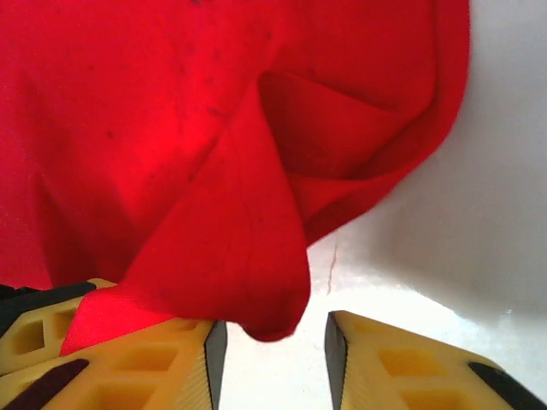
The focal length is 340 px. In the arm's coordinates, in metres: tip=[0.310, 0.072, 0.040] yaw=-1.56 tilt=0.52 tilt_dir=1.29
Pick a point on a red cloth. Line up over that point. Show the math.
Red cloth: pixel (186, 141)
Where the gripper would land: (315, 279)
Error right in the image ≈ -0.045 m
Error up in the image ≈ 0.045 m
Image right, in the arm's axes = (cos(yaw), sin(yaw)) = (cos(-1.56), sin(-1.56)) = (0.011, -1.000)
Image up, in the arm's axes = (-sin(yaw), cos(yaw)) = (1.000, 0.011)
Move = error right × image right + error up × image up = -0.045 × (0.011, -1.000) + 0.045 × (1.000, 0.011) = (0.045, 0.045) m
New position = tip + move = (0.310, 0.072) + (0.045, 0.045) = (0.355, 0.117) m
Distance to move = √(0.045² + 0.045²) = 0.064 m
Lined up to begin with (within 0.02 m)? 0.064 ≥ 0.02, so no
